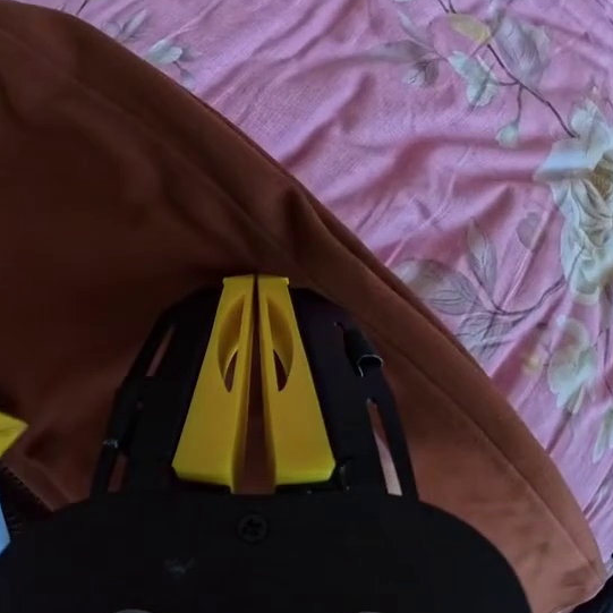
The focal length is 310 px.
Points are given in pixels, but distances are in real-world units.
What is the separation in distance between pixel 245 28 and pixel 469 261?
0.198 m

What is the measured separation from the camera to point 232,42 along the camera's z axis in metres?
0.148

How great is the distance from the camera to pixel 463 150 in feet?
0.548

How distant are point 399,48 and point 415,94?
0.037 m

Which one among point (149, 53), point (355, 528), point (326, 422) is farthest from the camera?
point (149, 53)

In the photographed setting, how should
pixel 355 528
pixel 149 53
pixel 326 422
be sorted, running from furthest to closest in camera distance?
pixel 149 53
pixel 326 422
pixel 355 528

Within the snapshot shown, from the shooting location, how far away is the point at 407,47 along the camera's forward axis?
0.157 m

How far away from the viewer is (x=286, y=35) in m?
0.153

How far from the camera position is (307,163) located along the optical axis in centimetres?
15.7

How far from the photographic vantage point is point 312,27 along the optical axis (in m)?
0.154

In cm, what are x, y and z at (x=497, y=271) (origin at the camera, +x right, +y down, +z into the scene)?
(11.5, -1.8, 17.1)

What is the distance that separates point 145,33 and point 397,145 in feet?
0.590

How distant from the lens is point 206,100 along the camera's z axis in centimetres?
14.8

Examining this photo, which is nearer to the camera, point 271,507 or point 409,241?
point 271,507

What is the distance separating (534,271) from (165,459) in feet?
0.707

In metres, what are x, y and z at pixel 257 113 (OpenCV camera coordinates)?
(-0.024, -0.106, 0.152)

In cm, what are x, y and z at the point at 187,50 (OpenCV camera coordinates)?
(-6.8, -15.8, 14.4)

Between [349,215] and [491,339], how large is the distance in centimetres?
11.1

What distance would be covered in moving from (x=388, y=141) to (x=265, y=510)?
0.591 feet

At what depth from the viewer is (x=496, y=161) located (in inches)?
6.68

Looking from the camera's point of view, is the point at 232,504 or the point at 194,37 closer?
the point at 232,504

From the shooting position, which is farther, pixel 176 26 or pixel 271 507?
pixel 176 26

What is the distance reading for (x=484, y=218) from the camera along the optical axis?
169mm
